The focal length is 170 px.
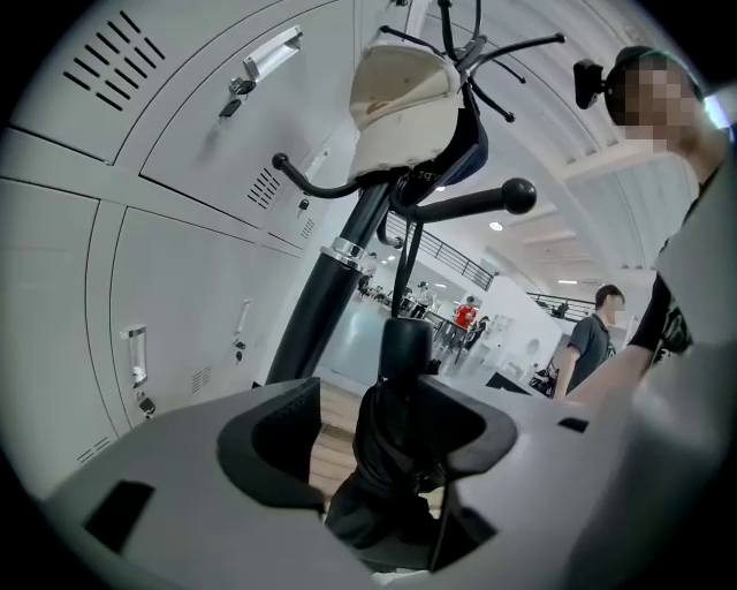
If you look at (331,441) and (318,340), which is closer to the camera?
(318,340)

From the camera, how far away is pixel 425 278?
20.428 ft

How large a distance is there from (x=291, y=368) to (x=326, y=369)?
107.6 cm

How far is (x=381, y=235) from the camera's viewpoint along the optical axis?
0.23 metres

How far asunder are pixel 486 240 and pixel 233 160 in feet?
24.68

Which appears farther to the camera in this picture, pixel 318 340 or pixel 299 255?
pixel 299 255

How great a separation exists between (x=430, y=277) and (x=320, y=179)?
6278 mm

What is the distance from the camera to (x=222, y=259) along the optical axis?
24.9cm

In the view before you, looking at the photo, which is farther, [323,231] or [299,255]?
[323,231]

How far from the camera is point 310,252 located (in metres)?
0.69

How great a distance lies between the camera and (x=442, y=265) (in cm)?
623.3

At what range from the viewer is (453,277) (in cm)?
622.4

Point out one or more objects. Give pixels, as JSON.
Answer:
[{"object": "umbrella", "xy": [399, 392]}, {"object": "person", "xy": [592, 346]}]

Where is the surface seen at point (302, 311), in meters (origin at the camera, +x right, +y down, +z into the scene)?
(-0.064, 0.016, 0.165)

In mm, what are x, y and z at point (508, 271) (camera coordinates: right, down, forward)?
(5696, -970, 5884)

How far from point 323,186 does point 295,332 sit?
49.0 cm

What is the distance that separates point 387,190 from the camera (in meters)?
0.16

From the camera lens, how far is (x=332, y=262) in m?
0.16
